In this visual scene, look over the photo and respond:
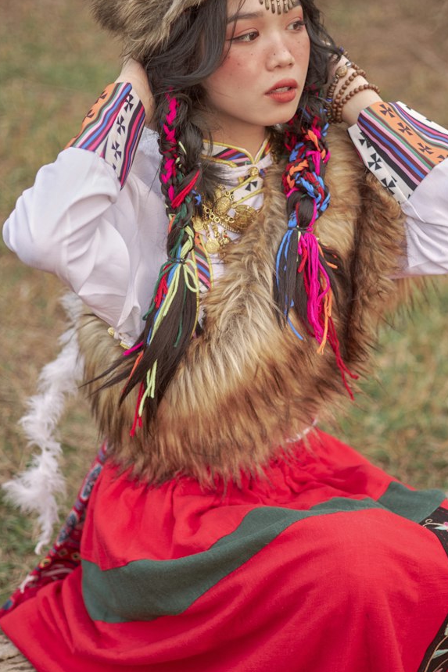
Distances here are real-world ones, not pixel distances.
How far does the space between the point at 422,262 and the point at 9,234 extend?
0.95 metres

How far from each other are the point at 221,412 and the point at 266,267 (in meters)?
0.35

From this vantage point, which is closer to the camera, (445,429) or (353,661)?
(353,661)

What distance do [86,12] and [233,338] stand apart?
6081mm

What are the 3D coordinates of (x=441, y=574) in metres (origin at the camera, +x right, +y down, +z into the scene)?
(0.47, 0.52, 2.02)

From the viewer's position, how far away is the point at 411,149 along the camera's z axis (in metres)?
2.12

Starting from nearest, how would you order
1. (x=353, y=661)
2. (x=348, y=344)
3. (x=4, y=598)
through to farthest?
(x=353, y=661), (x=348, y=344), (x=4, y=598)

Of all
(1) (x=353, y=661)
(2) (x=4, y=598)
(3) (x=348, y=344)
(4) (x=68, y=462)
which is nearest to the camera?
(1) (x=353, y=661)

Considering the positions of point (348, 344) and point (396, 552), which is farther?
point (348, 344)

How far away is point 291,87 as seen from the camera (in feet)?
6.84

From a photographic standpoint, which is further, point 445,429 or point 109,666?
point 445,429

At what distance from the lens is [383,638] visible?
191 cm

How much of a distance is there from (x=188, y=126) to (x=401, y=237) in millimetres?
569

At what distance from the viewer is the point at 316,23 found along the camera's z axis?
87.0 inches

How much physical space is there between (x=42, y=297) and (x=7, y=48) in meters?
3.16

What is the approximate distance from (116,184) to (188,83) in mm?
271

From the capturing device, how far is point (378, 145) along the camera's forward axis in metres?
2.16

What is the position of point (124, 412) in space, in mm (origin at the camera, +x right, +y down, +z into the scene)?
(-233, 179, 2243)

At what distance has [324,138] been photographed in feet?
7.37

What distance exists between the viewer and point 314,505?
2168 mm

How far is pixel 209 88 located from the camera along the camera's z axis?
2.12 meters

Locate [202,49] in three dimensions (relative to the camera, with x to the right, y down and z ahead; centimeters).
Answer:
(-5, -63, 205)

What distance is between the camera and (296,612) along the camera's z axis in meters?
1.95
